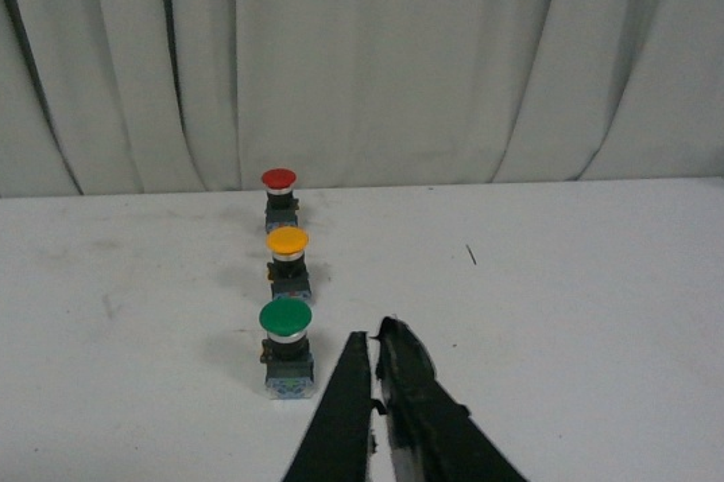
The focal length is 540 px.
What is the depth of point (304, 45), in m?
0.592
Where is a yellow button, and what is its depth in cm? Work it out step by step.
Pixel: (286, 241)
Edges: (267, 241), (308, 241)
Size in the image = 308 - 267 = 41 px
Physical size: about 3.6 cm
Distance from the camera = focal length * physical size / size in the image = 540 * 3.6 / 41 = 47.4 cm
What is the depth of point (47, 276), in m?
0.566
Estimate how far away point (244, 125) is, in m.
0.649
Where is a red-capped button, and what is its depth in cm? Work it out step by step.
Pixel: (277, 178)
Edges: (262, 179), (295, 179)
Size in the image = 295 - 262 = 33 px
Physical size: about 3.6 cm
Distance from the camera = focal length * physical size / size in the image = 540 * 3.6 / 33 = 58.9 cm
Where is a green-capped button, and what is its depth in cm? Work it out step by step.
Pixel: (283, 317)
Edges: (259, 317), (310, 317)
Size in the image = 310 - 259 = 51 px
Physical size: about 3.7 cm
Distance from the camera = focal length * physical size / size in the image = 540 * 3.7 / 51 = 39.2 cm
